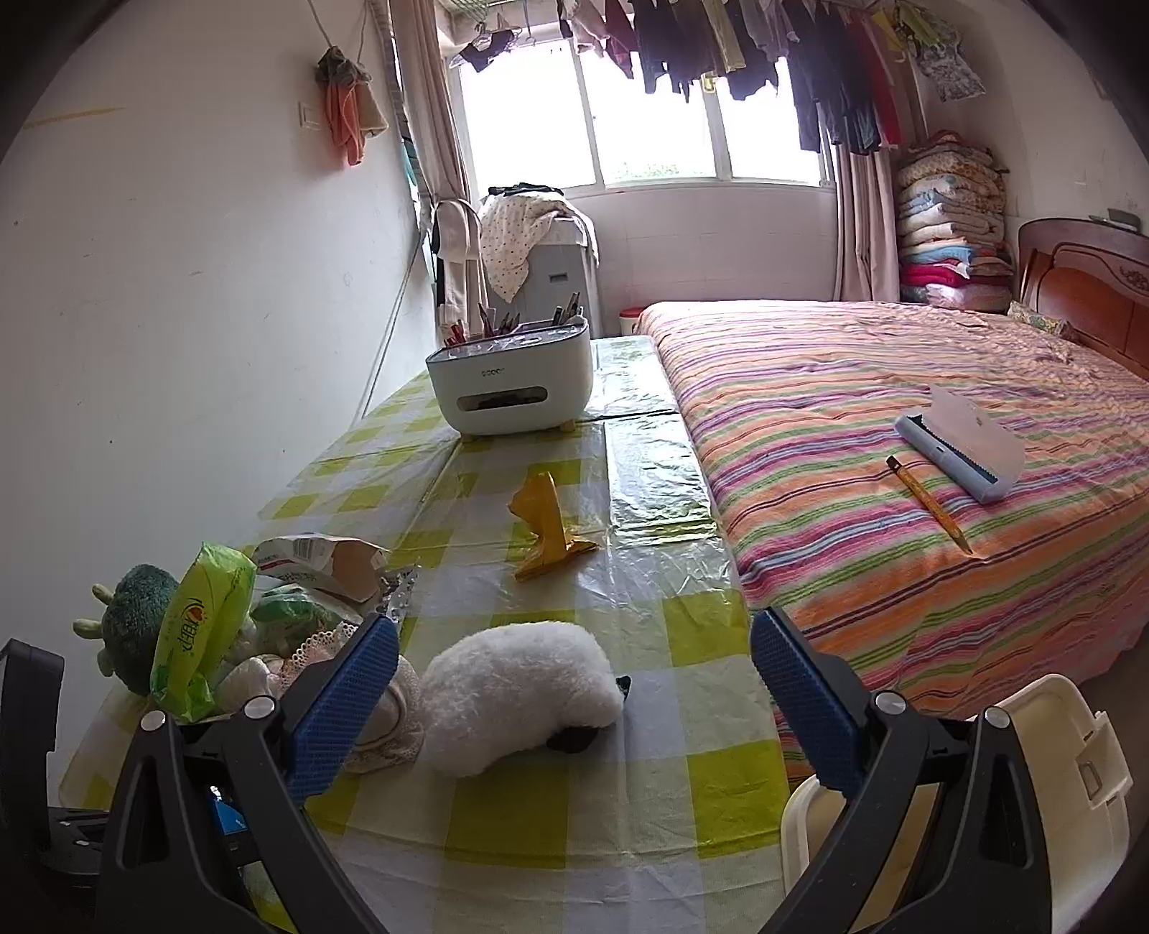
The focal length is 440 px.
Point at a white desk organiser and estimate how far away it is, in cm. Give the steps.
Pixel: (510, 380)
Endpoints: (438, 403), (592, 365)
Size in the image = sqrt((592 - 438)^2 + (403 - 365)^2) = 159 px
Actual size ≈ 19.9 cm
Distance = focal length * actual size / size in the image = 440 * 19.9 / 159 = 55.1 cm
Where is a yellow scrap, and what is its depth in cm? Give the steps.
Pixel: (545, 532)
Endpoints: (520, 488), (558, 566)
Size in the image = sqrt((558 - 520)^2 + (566 - 488)^2) = 87 px
Actual size ≈ 6.3 cm
Distance = focal length * actual size / size in the image = 440 * 6.3 / 87 = 31.9 cm
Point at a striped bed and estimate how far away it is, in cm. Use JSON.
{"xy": [897, 430], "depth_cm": 38.5}
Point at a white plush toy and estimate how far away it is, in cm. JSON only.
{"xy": [518, 693], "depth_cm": 18.2}
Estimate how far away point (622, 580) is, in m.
0.303
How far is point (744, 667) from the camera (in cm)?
21.9
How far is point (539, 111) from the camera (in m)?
1.934
